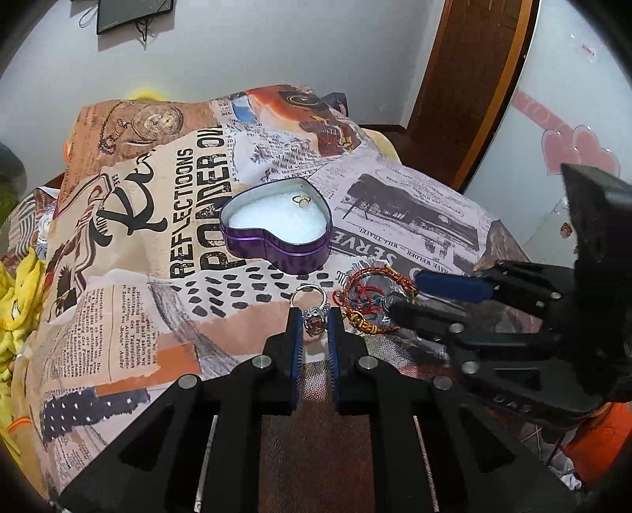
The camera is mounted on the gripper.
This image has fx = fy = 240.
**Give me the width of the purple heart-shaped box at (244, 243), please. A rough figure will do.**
4 inches.

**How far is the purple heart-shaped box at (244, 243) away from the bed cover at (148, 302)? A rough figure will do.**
4 inches.

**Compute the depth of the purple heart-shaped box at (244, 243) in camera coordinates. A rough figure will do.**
8 inches.

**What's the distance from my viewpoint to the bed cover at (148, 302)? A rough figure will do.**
6 inches.

